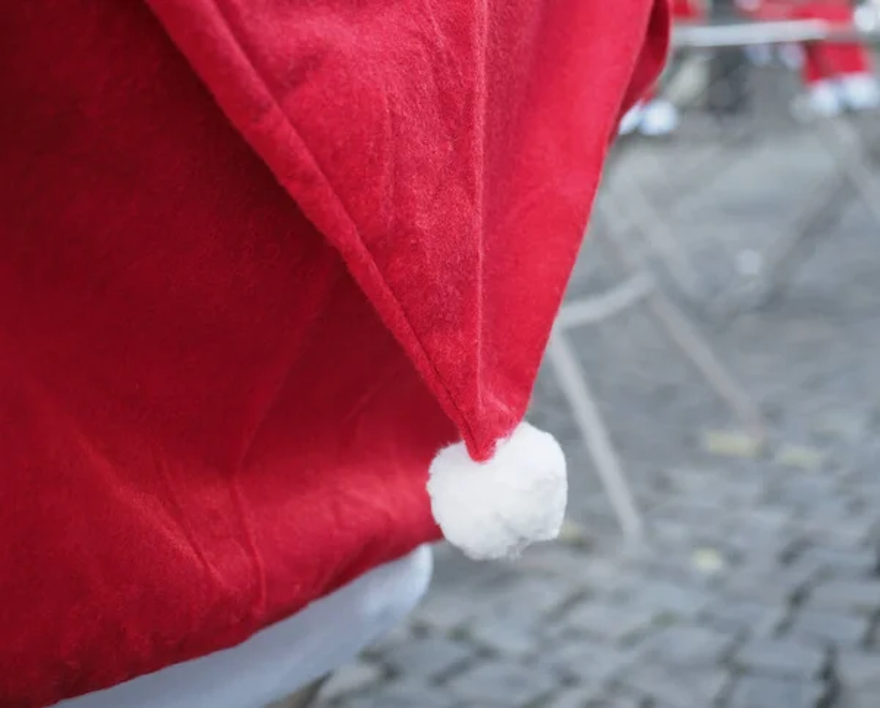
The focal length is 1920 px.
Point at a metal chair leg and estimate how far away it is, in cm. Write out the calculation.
Position in the image: (594, 434)
Edge pixels: (553, 333), (638, 538)
Span in the image = √((638 - 553)² + (538 - 333)²) = 222 px
True span ≈ 20.5 cm
Distance from the camera = focal length × true span / span in the image = 1920 × 20.5 / 222 = 177.3 cm
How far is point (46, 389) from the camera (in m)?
0.891
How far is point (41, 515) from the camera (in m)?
0.877
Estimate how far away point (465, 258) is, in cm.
91.5
